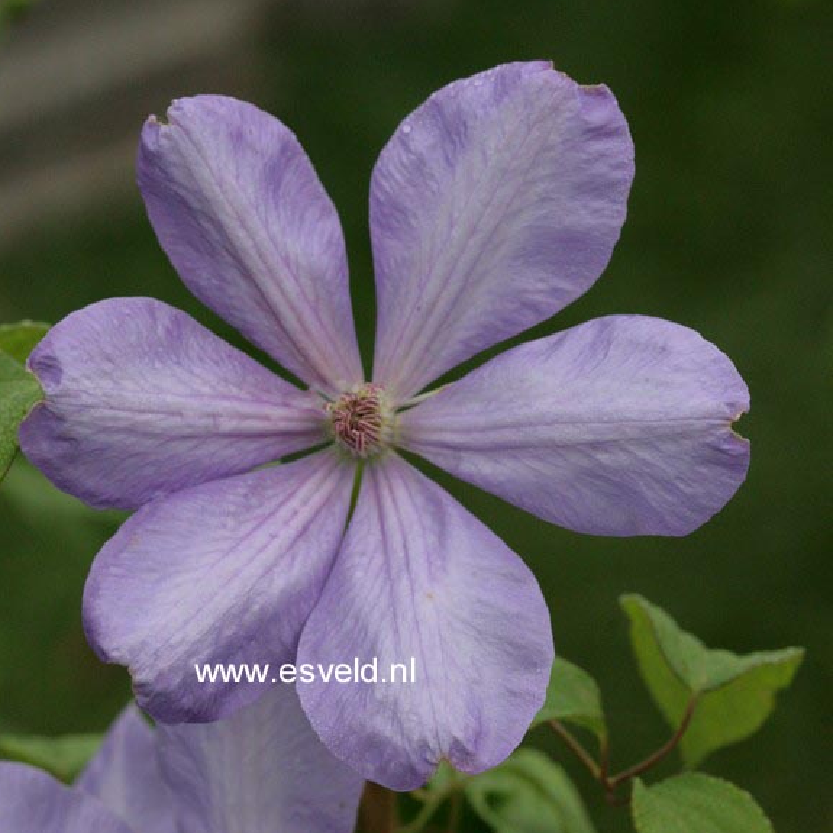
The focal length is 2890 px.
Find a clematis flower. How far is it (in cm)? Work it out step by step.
Pixel: (349, 429)
Edge pixels: (141, 701), (614, 106)
Apparent span = √((614 − 141)² + (701 − 106)²) = 760 px
True span ≈ 13.1 cm
Depth = focal length × true span ÷ apparent span = 2890 × 13.1 ÷ 760 = 49.8 cm
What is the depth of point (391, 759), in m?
0.48
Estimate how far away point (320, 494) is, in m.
0.52
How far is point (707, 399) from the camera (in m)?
0.48
